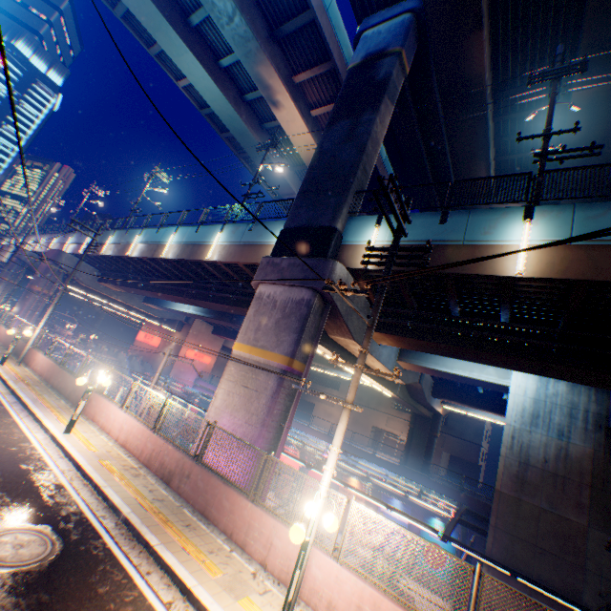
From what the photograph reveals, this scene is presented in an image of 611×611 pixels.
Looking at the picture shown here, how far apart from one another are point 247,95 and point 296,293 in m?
20.9

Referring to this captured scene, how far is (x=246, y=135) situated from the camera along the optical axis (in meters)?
26.9

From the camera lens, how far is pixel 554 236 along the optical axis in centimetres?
906

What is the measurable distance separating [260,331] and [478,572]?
936 cm

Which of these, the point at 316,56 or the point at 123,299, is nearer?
the point at 316,56

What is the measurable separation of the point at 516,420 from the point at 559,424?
166 centimetres

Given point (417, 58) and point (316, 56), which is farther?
point (316, 56)

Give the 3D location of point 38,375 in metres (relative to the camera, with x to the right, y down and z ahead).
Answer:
(-15.23, 4.01, 17.44)

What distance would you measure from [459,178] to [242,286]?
19697mm

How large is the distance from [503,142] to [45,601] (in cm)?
3089

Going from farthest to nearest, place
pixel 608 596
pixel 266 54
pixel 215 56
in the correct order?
pixel 215 56
pixel 266 54
pixel 608 596

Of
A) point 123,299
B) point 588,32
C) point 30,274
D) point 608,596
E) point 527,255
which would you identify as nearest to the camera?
point 527,255

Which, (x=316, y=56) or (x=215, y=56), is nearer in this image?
(x=316, y=56)

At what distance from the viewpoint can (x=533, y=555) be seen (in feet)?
41.7

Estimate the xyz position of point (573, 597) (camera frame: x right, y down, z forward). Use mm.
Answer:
(10279, 11195, 11727)

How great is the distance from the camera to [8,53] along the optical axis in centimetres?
7812

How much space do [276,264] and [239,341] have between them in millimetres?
3690

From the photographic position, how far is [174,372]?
41812 mm

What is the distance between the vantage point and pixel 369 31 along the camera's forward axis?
17.9 metres

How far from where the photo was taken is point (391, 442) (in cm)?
4909

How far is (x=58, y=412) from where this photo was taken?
41.4 feet

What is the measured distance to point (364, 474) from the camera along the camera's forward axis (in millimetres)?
18531

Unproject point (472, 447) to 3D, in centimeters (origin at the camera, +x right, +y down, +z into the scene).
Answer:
(2282, 1942, 4184)
